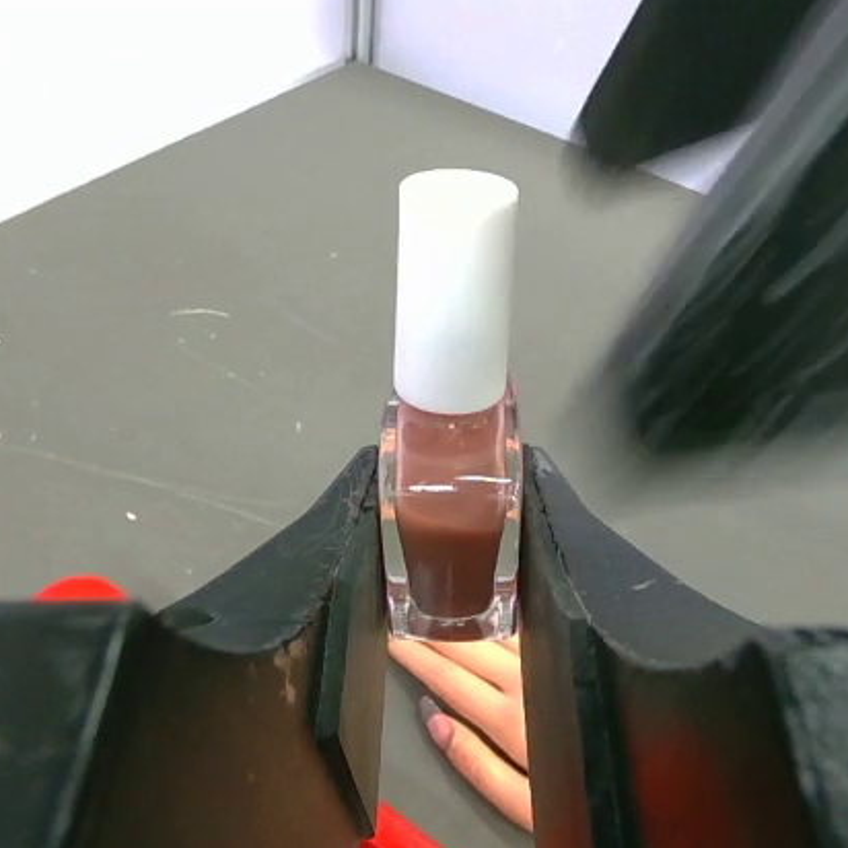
A ruler laid along the white cap at (453, 213) would read about 3 cm.
The white cap at (453, 213) has a depth from the camera of 10 cm.
